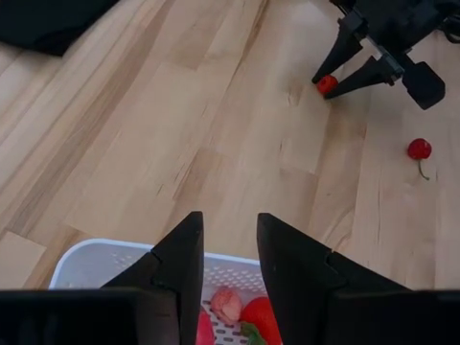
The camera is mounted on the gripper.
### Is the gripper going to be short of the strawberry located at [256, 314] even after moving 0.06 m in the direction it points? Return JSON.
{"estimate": true}

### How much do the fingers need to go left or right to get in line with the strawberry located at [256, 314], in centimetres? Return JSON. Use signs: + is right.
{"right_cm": 3.3}

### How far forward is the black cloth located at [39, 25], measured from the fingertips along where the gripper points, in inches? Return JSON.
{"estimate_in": 13.0}

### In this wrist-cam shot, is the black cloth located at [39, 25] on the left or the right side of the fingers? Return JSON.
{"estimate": "left"}

